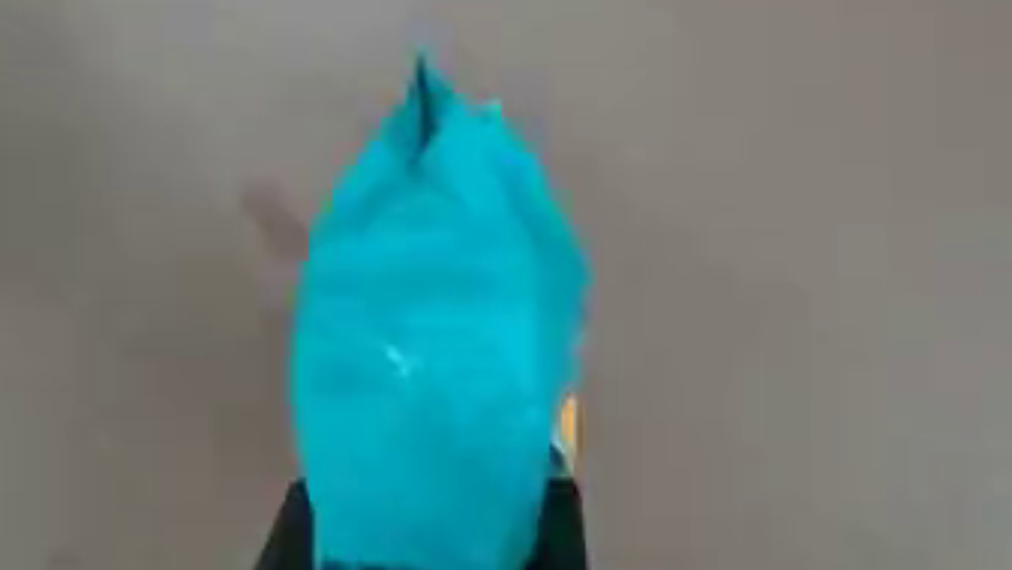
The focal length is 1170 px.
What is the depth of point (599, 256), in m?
0.586
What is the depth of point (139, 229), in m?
0.629
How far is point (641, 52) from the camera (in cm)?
61.1
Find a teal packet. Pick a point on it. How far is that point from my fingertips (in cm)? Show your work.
Where the fingertips would meet: at (442, 529), depth ≈ 15.6 cm
Teal packet: at (445, 283), depth ≈ 12.4 cm
Ahead = object depth - fingertip depth = 12.4 - 15.6 = -3.2 cm
Right of the fingertips ≈ 0.2 cm
Down from the fingertips ≈ -3.7 cm
Total distance = sqrt(ahead^2 + right^2 + down^2) = sqrt((-3.2)^2 + 0.2^2 + (-3.7)^2) = 4.9 cm
